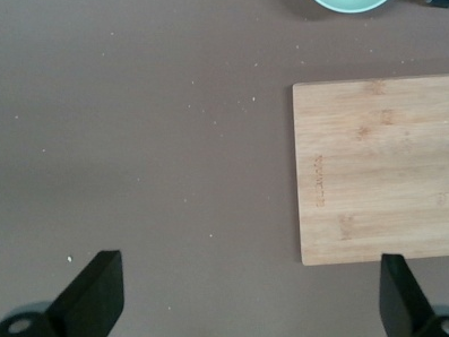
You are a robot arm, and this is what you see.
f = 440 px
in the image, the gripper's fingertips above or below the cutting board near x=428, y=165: Below.
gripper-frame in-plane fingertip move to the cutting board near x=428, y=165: Right 7.5 inches, down 2.3 inches.
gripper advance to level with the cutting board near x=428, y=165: 14.4 inches.
